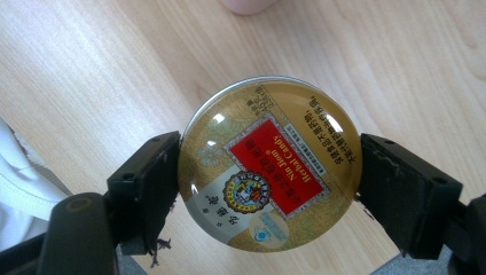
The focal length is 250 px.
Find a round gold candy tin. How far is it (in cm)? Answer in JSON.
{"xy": [271, 160], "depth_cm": 8.5}
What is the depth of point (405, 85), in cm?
21.9
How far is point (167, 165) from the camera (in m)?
0.08
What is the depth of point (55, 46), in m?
0.17
